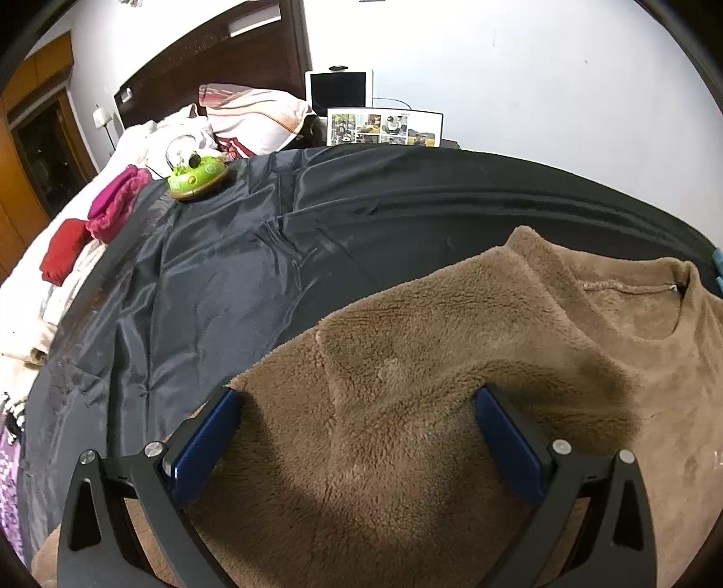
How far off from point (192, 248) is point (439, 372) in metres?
0.194

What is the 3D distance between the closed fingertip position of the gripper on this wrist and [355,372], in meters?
0.032

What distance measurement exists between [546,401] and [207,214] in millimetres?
272

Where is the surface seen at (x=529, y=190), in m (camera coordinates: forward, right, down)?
(0.196, 0.156, -0.106)

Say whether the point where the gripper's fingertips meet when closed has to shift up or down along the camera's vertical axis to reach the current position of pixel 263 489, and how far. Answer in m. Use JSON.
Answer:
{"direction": "down", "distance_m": 0.031}

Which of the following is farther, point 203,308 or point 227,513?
point 203,308

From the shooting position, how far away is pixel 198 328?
5.70 inches

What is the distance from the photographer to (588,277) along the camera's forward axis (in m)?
0.135

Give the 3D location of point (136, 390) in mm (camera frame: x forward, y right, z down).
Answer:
(121, -129, 48)

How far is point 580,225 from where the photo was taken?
0.561ft

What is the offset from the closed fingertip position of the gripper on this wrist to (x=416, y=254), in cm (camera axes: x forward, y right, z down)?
(3.4, 3.7, -6.8)

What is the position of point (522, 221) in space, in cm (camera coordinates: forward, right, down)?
(17.6, 12.6, -6.6)

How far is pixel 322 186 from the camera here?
0.712 feet

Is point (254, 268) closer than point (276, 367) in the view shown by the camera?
No

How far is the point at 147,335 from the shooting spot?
0.470ft

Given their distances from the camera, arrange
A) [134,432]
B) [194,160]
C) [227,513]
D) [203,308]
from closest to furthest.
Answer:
[227,513] < [134,432] < [203,308] < [194,160]

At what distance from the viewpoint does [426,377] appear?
0.332ft

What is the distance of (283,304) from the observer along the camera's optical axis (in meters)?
0.150

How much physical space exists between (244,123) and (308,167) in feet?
2.467

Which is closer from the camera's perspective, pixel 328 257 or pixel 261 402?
pixel 261 402

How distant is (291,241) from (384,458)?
14.4 cm

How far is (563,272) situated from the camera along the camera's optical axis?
0.112 m

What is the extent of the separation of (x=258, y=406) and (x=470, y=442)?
0.082 m

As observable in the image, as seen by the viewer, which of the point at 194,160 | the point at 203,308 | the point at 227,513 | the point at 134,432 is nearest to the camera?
the point at 227,513

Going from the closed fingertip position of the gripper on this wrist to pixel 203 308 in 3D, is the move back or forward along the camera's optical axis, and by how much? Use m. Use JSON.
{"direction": "forward", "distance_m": 0.023}

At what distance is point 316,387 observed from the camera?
0.099 metres

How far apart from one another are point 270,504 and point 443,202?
8.34 inches
